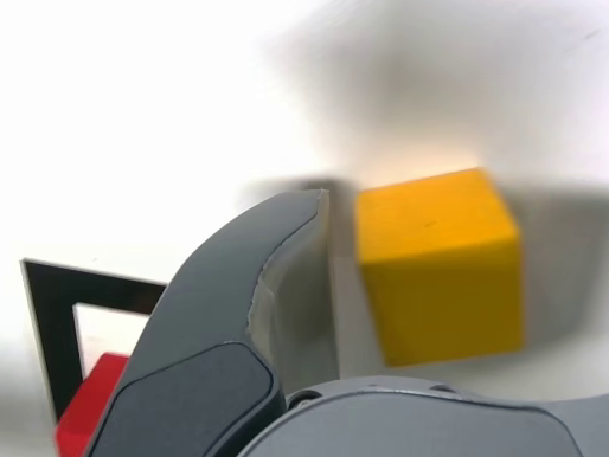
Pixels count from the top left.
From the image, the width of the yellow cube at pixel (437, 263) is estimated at 0.04 m.
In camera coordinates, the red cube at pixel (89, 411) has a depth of 0.17 m.
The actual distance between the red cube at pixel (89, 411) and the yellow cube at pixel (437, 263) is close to 0.14 m.
